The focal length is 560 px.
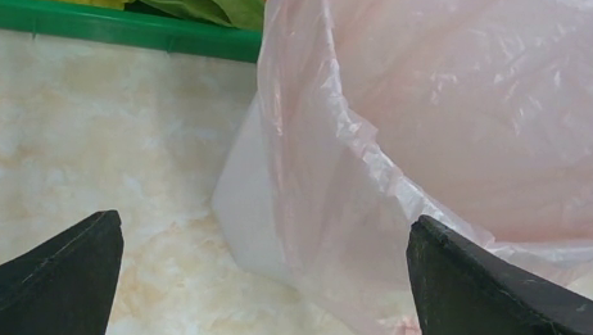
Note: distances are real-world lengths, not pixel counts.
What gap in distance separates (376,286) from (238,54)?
325 mm

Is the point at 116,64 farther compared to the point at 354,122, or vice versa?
the point at 116,64

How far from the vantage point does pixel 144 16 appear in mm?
480

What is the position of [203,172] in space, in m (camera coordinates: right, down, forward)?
(-0.089, 0.005, 0.522)

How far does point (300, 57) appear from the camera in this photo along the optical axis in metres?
0.27

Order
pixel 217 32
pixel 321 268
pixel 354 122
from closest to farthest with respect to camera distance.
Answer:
1. pixel 354 122
2. pixel 321 268
3. pixel 217 32

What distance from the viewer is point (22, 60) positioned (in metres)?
0.48

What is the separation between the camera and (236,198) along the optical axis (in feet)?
1.50

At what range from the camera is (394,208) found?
9.92 inches

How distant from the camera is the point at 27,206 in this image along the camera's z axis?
1.460 ft

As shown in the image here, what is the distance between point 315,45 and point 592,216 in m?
0.18

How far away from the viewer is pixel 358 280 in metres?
0.32

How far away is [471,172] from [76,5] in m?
0.35

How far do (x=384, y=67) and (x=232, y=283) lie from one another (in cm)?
23.2

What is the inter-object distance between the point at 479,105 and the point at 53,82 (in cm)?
36.2

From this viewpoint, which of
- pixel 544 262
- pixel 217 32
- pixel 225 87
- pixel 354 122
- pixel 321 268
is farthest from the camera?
pixel 225 87

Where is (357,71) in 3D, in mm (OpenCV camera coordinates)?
(44, -71, 411)

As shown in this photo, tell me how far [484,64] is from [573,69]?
0.178ft

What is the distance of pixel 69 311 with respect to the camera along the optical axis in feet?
0.36

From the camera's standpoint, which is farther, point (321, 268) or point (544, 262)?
point (321, 268)

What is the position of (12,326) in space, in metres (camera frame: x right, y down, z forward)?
(-0.045, 0.025, 0.084)

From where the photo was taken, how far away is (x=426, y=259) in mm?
133

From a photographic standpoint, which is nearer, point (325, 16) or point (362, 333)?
point (325, 16)
